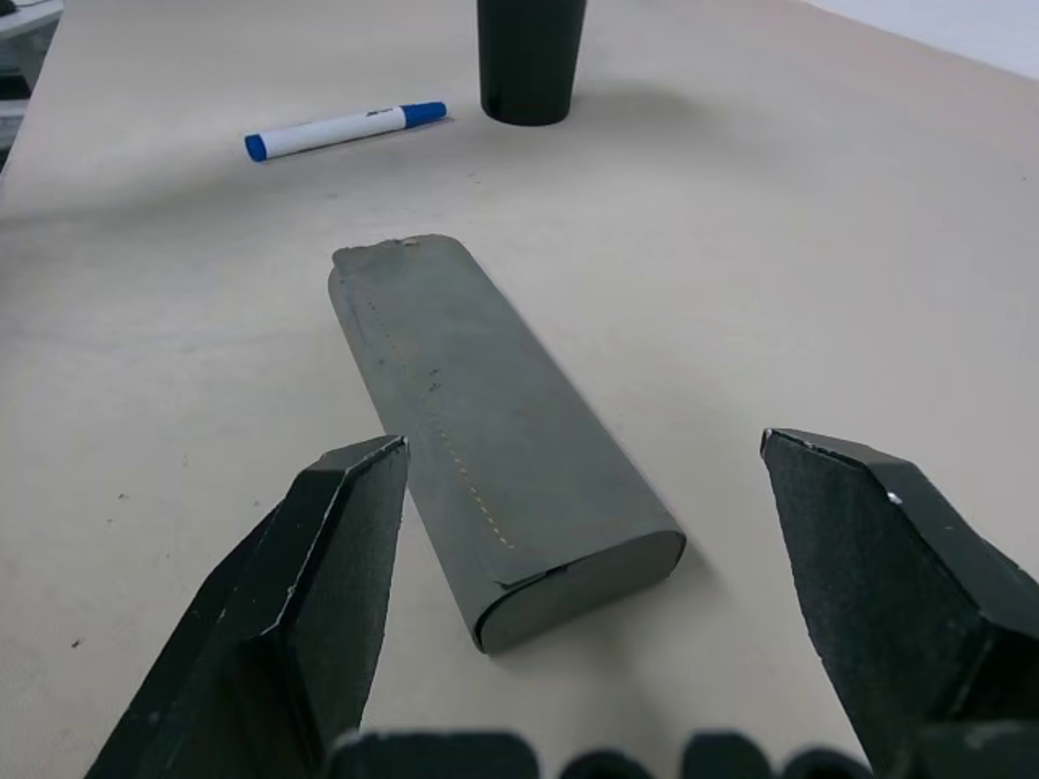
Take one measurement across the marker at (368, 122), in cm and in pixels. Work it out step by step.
True size ≈ 11.4 cm
Opposite edges: (247, 149), (446, 106)
Size in the image = √((446 − 247)² + (149 − 106)²) = 204 px
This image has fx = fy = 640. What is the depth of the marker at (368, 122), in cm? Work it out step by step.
Distance from the camera = focal length × true size ÷ size in the image = 640 × 11.4 ÷ 204 = 35.8 cm
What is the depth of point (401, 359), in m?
0.186
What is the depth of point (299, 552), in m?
0.066
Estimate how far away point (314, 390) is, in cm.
21.5
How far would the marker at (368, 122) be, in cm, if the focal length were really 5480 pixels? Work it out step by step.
Distance from the camera = focal length × true size ÷ size in the image = 5480 × 11.4 ÷ 204 = 306.2 cm
